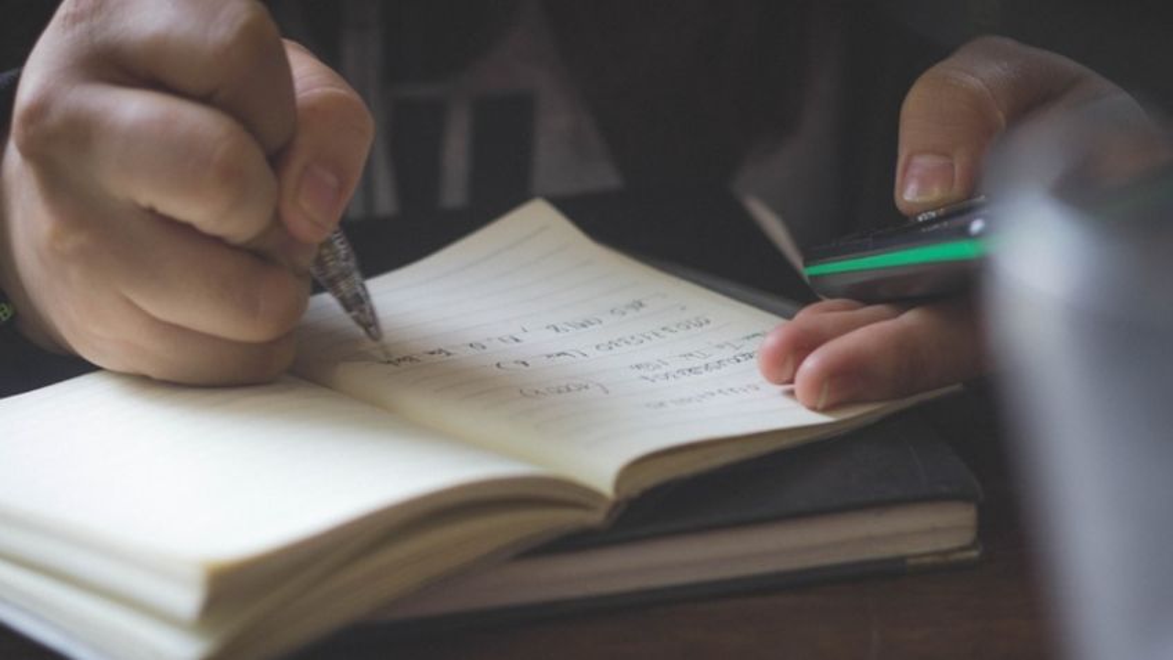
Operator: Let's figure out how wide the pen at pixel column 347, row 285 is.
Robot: 0.4 inches
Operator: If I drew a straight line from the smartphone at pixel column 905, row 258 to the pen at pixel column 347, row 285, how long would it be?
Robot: 6.1 inches
